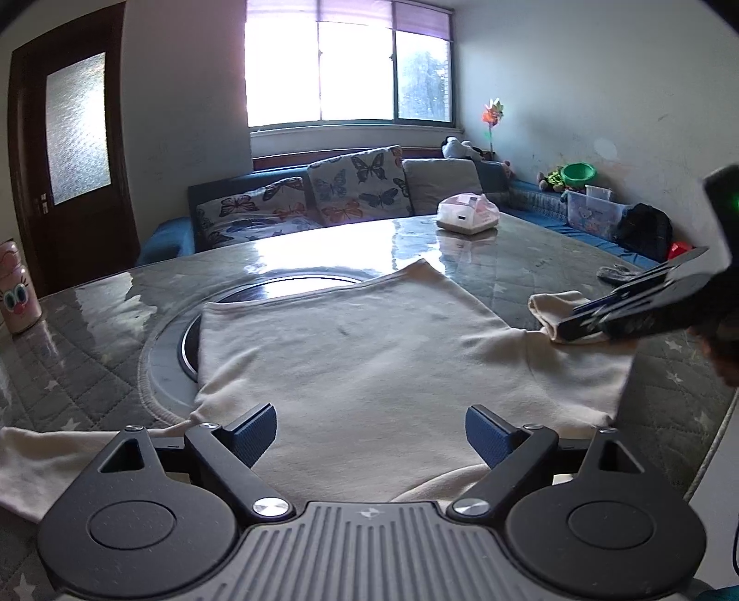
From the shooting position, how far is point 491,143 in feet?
8.48

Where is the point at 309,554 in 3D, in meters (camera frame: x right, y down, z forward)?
(-0.010, 0.036, 0.045)

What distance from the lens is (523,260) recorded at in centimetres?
49.2

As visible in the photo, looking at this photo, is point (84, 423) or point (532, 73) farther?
point (532, 73)

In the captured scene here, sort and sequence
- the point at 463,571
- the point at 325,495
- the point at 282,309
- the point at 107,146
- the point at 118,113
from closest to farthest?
the point at 463,571
the point at 325,495
the point at 282,309
the point at 118,113
the point at 107,146

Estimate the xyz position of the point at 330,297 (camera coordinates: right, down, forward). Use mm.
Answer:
(-47, -31, 387)

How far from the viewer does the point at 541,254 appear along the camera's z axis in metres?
0.52

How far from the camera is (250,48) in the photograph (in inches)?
74.24

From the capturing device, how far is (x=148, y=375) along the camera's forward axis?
0.27 m

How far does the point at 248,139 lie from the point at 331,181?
591 millimetres

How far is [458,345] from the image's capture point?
0.948ft

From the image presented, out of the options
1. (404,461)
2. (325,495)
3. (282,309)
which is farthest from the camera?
(282,309)

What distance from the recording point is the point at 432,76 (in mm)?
2639

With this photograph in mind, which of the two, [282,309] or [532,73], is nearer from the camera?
[282,309]

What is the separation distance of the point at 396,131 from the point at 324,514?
10.115 ft

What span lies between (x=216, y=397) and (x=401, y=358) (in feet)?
0.48

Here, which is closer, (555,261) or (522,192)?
(555,261)

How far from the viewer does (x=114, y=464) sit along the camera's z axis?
67 millimetres

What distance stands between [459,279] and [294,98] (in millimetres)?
2648

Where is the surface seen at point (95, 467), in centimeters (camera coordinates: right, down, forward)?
(-7.1, 3.6, 6.1)

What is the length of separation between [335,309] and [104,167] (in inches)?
90.65

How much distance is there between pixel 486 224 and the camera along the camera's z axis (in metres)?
0.62

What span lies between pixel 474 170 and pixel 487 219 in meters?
1.85
